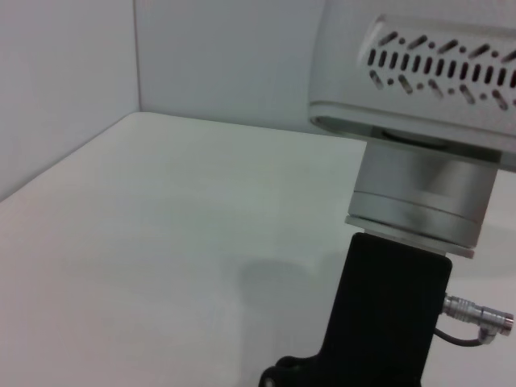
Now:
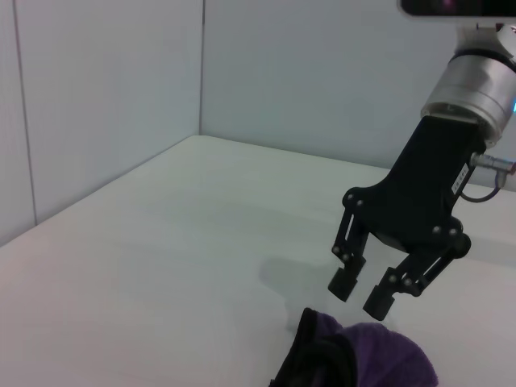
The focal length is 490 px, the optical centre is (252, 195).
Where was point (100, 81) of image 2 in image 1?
[14, 61]
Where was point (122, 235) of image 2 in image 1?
[54, 237]
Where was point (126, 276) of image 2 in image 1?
[60, 287]
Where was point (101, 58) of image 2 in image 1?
[13, 34]
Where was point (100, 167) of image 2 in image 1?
[25, 159]
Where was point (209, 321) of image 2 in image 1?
[158, 333]
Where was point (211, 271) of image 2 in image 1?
[159, 272]
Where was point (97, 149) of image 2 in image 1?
[18, 139]
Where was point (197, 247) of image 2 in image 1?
[142, 244]
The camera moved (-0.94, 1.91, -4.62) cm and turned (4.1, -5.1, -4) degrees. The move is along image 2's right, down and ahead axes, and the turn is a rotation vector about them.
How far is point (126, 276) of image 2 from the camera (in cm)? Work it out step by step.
Match in image 1: (60, 287)
Lens distortion: small
Without the rotation = (60, 287) rotated by (-4.1, 5.1, 4) degrees = (99, 308)
Disparity in y = 308 - 276 = 32 px
Pixels from centre = 308 - 195 = 113 px
Depth = (focal length * move down - pixels from centre * move ahead) / disparity = (490 * 1.91 - 113 * (-4.62)) / 32 = (935.9 - (-522.06)) / 32 = 1457.96 / 32 = 45.6 cm
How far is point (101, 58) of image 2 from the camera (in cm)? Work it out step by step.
Match in image 1: (13, 34)
Lens distortion: small
Without the rotation = (13, 34) rotated by (-4.1, 5.1, 4) degrees = (79, 63)
Disparity in x = 79 - 101 = -22 px
Pixels from centre = 79 - 252 = -173 px
Depth = (focal length * move right - pixels from centre * move ahead) / disparity = (490 * (-0.94) - (-173) * (-4.62)) / (-22) = (-460.6 - 799.26) / (-22) = -1259.86 / (-22) = 57.3 cm
